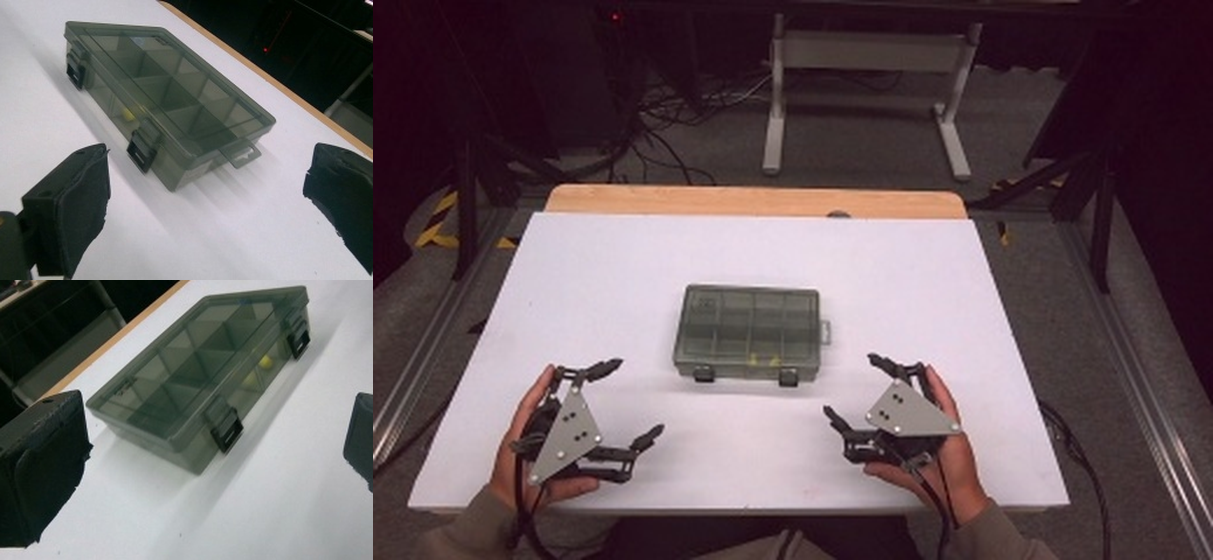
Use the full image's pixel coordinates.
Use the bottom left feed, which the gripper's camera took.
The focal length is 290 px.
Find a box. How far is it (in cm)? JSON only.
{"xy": [207, 365], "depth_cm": 27.5}
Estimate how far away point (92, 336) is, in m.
1.800
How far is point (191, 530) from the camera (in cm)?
18.9
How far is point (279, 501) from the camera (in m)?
0.178
